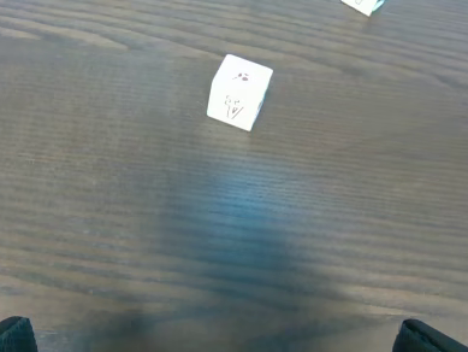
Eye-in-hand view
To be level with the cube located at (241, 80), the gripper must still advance 16.7 cm.
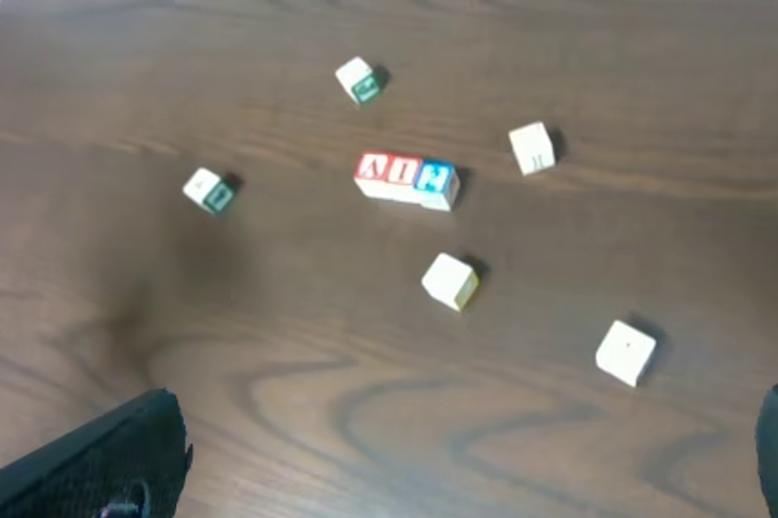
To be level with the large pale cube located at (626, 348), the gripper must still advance 26.2 cm.
